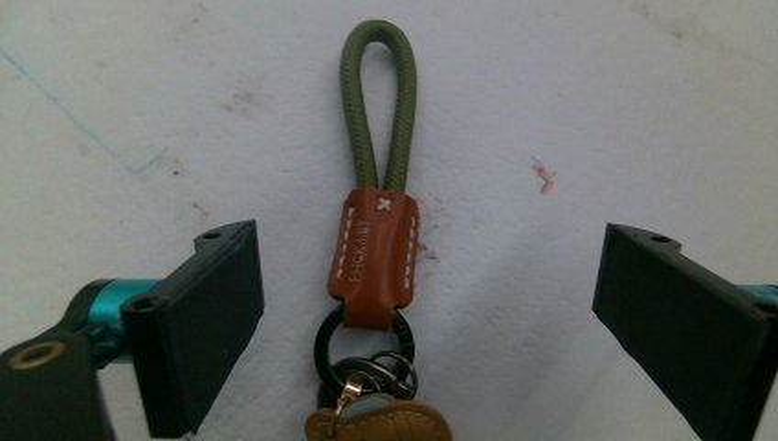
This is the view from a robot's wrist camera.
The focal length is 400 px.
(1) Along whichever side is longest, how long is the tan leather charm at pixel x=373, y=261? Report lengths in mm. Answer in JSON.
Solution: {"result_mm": 40}
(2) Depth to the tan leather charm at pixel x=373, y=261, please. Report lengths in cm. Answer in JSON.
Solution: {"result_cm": 11.0}
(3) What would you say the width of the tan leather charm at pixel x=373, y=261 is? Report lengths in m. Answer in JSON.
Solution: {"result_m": 0.022}
